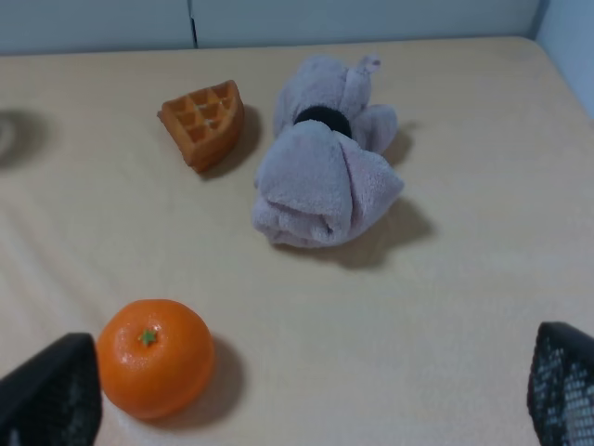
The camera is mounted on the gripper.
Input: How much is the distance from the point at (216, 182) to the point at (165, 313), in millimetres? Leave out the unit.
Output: 177
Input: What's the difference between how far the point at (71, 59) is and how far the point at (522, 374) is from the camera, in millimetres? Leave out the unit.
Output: 208
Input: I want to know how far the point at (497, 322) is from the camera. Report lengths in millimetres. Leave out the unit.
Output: 429
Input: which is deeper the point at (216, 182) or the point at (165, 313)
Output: point at (216, 182)
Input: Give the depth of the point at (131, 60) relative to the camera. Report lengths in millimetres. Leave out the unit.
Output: 614
